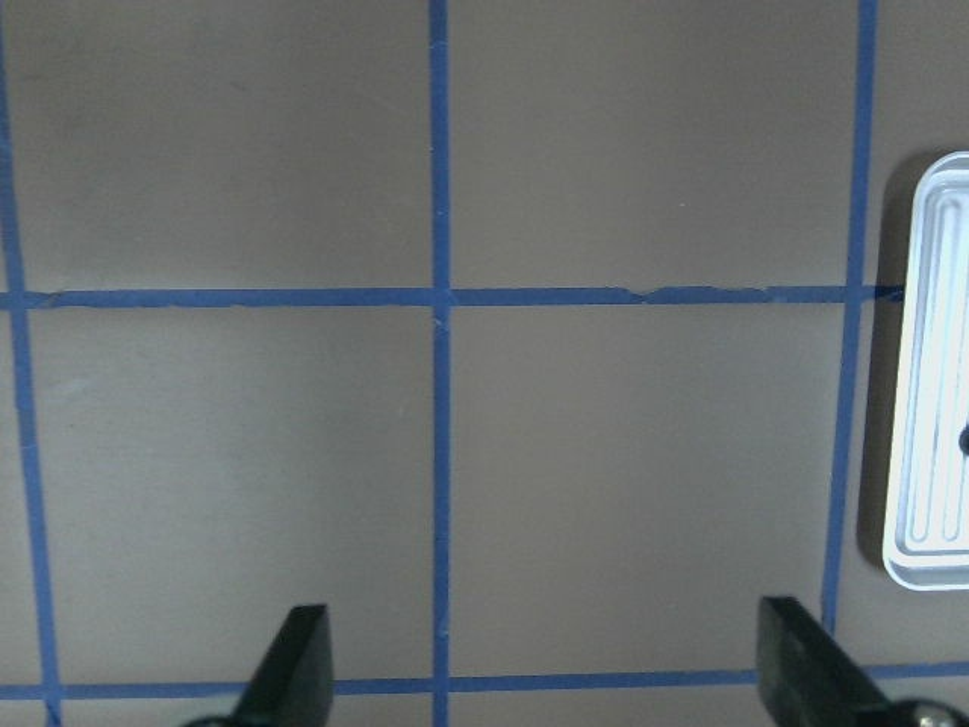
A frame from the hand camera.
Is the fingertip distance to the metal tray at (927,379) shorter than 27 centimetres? no
